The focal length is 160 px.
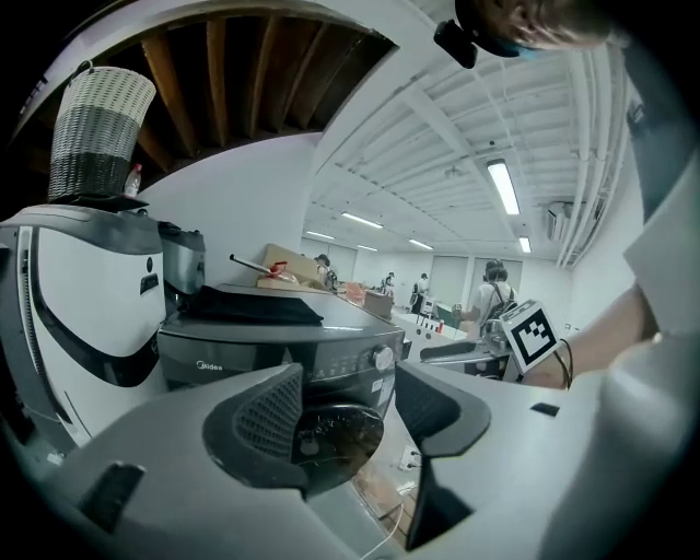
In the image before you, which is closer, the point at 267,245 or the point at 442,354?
the point at 442,354

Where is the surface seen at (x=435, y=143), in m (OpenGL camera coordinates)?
(0.987, 1.599, -1.447)

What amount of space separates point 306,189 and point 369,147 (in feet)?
3.333

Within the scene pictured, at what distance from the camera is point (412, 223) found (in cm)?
417.6

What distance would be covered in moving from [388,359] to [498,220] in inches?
156.69

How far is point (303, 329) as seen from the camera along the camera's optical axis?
354mm

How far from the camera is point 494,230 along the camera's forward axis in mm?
3089

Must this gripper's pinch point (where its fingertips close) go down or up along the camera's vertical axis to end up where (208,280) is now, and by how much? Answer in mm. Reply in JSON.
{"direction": "up", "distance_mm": 67}

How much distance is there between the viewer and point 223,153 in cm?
107.5

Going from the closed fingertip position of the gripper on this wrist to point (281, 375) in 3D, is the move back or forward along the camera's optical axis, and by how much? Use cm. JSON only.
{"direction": "back", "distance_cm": 3.9}

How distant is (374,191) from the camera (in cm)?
291.6

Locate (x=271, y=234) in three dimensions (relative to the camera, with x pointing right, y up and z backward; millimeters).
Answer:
(-798, 483, -1554)

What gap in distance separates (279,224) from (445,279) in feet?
19.136

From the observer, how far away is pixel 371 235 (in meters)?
5.618

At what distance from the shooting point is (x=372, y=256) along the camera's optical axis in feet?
19.578

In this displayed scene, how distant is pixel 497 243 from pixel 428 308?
3.060 meters

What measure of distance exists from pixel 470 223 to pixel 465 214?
1.496ft

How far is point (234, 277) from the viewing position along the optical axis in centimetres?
140.2

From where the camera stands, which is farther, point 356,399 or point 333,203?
point 333,203

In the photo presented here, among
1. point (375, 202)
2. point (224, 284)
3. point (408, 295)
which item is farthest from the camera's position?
point (408, 295)

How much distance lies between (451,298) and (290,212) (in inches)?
231.29

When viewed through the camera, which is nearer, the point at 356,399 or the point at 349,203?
the point at 356,399

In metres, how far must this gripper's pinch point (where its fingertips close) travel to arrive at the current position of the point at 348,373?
0.303

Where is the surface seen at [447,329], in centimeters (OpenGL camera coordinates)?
(172.6, -84.7, -261.6)

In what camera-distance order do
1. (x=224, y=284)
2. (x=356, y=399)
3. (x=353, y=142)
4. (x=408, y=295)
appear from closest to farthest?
(x=356, y=399)
(x=224, y=284)
(x=353, y=142)
(x=408, y=295)

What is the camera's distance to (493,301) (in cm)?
116.6

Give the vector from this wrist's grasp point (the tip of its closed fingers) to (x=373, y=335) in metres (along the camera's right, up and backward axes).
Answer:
(0.050, -0.080, -0.290)
